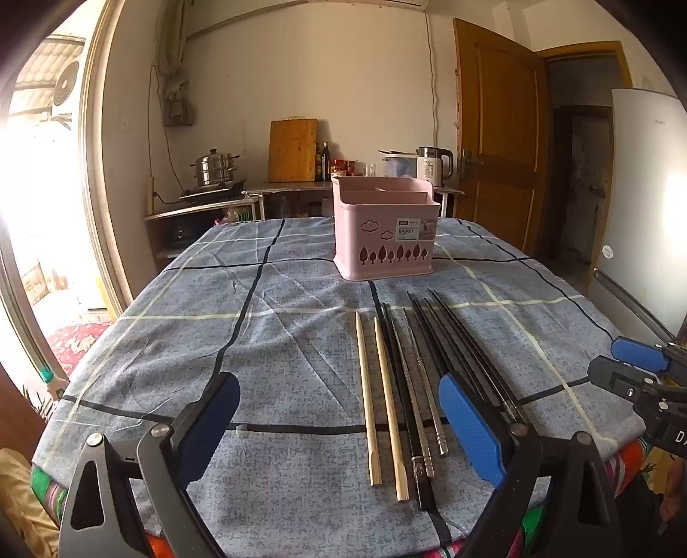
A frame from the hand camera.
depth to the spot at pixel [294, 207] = 1.60 metres
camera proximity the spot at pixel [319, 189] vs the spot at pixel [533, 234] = the spot at pixel [319, 189]
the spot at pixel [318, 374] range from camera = 0.22 metres
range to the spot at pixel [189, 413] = 0.07 metres
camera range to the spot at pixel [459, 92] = 1.08 metres
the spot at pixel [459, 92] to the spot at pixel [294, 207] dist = 1.29 metres
